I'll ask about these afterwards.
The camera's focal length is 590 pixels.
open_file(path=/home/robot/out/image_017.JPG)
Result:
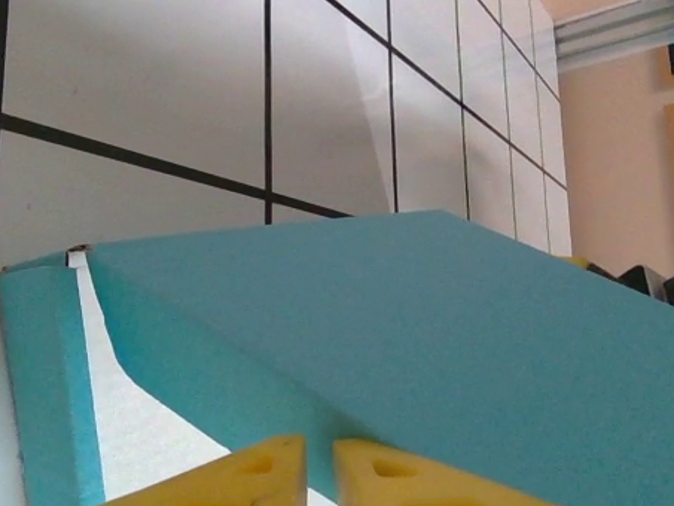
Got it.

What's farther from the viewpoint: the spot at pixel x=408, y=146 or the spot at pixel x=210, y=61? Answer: The spot at pixel x=408, y=146
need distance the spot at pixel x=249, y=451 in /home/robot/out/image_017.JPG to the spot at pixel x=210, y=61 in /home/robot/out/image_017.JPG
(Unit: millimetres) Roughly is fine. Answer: About 151 mm
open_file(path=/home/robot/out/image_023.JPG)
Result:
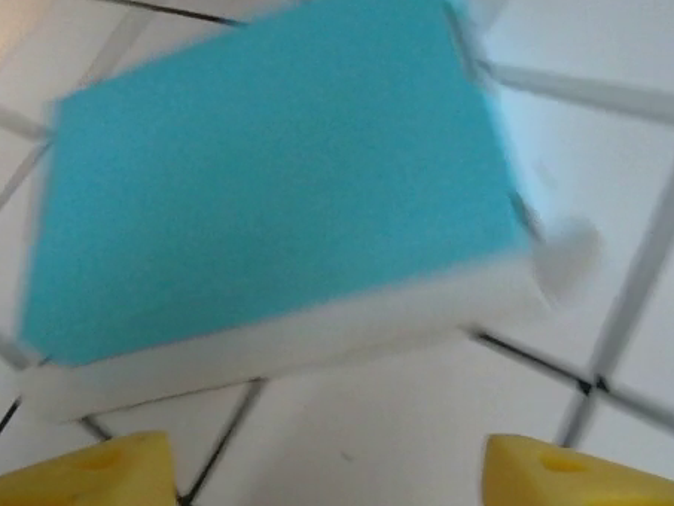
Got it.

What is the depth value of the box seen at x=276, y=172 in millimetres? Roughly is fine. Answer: About 218 mm
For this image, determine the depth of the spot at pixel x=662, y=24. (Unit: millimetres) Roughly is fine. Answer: About 222 mm
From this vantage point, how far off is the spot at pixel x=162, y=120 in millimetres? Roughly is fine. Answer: About 252 mm
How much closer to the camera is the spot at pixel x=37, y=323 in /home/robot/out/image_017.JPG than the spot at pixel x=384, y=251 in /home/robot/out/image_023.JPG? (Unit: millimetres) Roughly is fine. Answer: 61 mm
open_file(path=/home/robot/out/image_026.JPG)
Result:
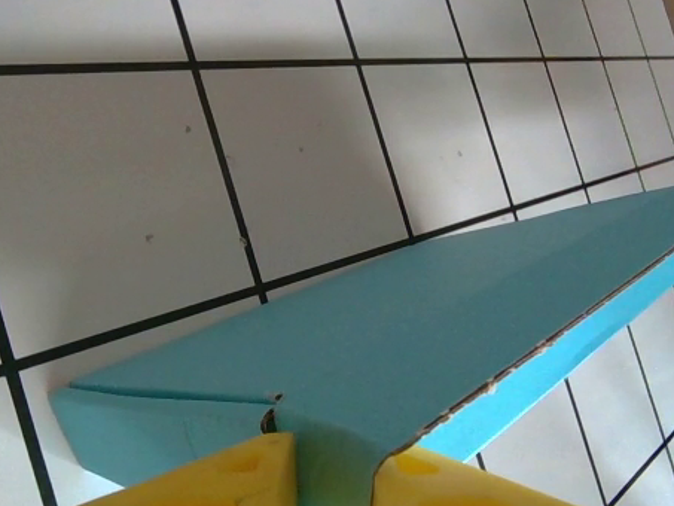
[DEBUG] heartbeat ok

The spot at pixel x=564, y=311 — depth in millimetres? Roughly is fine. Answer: About 125 mm
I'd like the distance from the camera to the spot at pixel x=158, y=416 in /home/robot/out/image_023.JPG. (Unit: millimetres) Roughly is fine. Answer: About 225 mm
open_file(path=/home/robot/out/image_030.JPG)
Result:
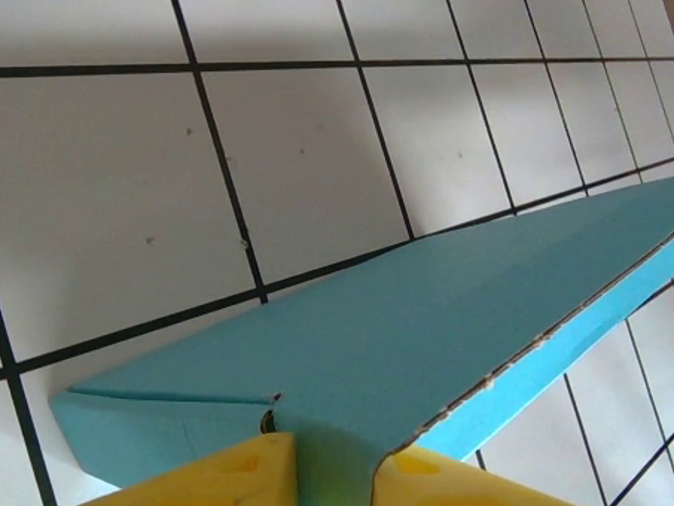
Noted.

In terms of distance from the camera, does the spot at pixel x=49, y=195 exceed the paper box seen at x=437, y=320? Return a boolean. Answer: True
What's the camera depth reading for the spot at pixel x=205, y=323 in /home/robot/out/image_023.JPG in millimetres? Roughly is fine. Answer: About 218 mm
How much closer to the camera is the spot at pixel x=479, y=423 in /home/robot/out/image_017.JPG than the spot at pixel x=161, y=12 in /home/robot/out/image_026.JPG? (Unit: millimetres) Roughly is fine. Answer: 145 mm
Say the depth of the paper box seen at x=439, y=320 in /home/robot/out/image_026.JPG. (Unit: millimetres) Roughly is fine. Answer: About 137 mm
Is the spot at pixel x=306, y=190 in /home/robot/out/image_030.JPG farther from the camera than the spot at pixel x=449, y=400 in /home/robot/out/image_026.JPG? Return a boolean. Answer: True
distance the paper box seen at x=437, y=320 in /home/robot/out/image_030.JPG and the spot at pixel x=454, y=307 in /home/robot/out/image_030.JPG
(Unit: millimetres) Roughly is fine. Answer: About 11 mm
